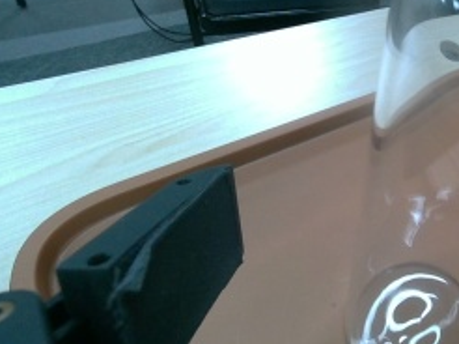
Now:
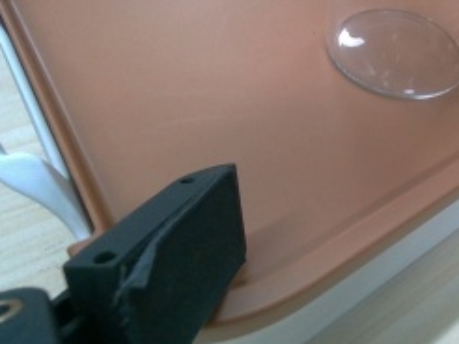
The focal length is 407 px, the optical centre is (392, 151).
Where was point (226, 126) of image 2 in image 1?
out of view
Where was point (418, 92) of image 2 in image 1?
out of view
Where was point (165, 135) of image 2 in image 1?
out of view
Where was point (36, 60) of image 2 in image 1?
out of view
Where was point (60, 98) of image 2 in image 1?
out of view
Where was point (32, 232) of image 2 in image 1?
out of view
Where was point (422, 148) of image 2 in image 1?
out of view
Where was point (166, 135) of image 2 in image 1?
out of view
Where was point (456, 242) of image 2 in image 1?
out of view
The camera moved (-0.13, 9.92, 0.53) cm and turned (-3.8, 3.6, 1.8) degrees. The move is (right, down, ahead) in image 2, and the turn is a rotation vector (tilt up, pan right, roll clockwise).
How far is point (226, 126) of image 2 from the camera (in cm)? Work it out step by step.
Match in image 1: out of view, so can't triangulate
Depth ≈ 12.6 cm
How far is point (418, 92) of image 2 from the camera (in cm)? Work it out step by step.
Match in image 1: out of view, so can't triangulate
Depth ≈ 14.8 cm
